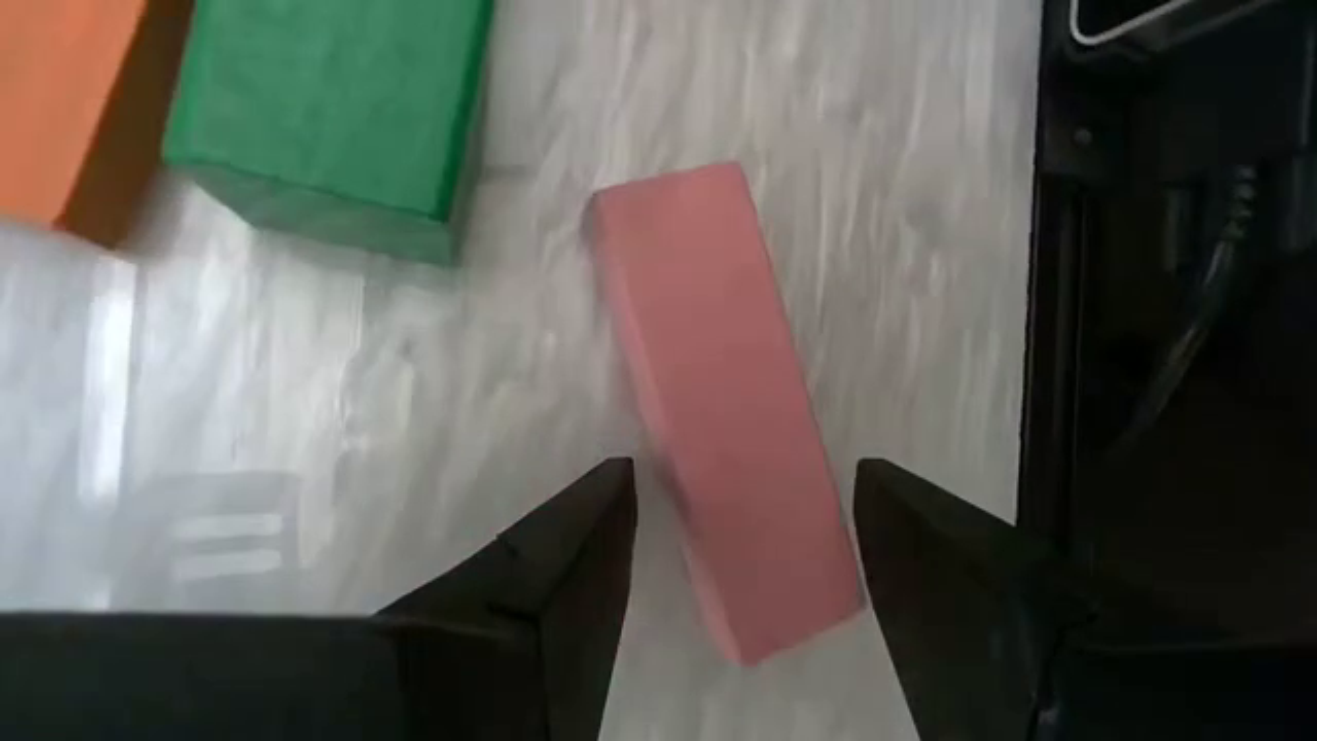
Which way would a fan aimed from the orange block located at (x=89, y=50) at the long pink block located at (x=673, y=223) push the air, left or right as seen by the camera? Answer: Right
Someone directly behind the camera, looking where it looks, wants to face the orange block located at (x=89, y=50). Should they turn right or left? Answer: Left
